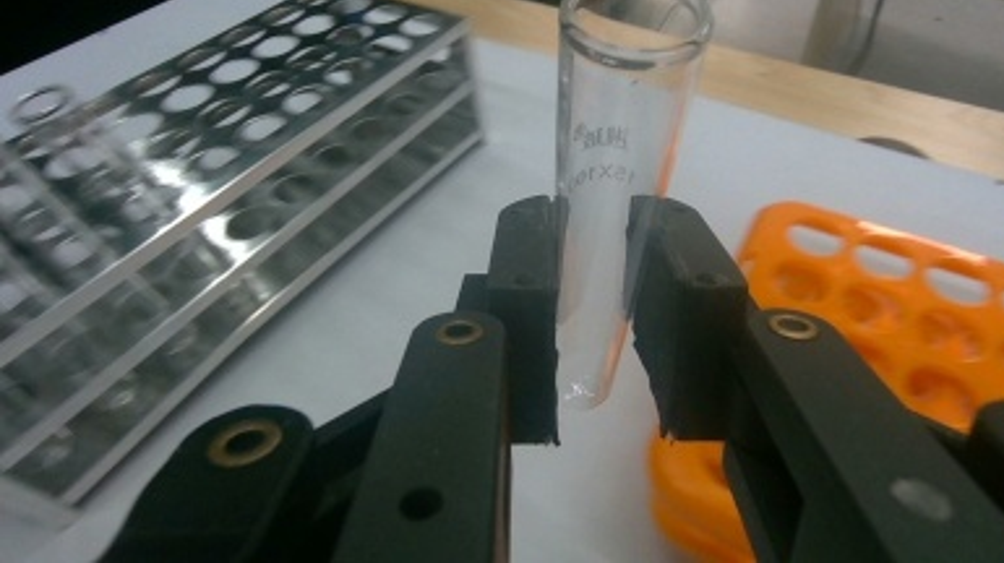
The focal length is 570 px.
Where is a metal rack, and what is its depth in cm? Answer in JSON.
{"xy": [196, 191], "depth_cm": 19.2}
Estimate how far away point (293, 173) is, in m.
0.240
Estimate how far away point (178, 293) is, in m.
0.201
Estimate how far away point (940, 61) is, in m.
1.636
